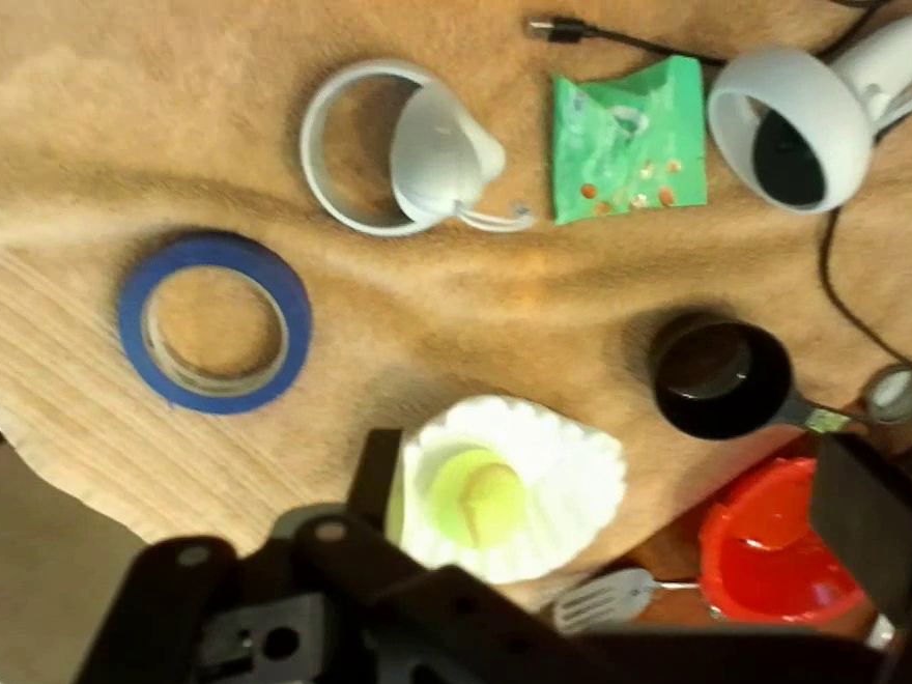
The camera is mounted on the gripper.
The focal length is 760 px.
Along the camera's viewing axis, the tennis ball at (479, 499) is 0.477 meters out.
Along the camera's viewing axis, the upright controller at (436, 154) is 0.331 meters out.
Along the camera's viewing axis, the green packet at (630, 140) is 0.416 meters out.
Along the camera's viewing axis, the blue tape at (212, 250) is 0.422 meters out.
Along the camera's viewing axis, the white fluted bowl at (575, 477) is 0.499 meters out.
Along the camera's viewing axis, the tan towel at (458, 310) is 0.470 meters out.
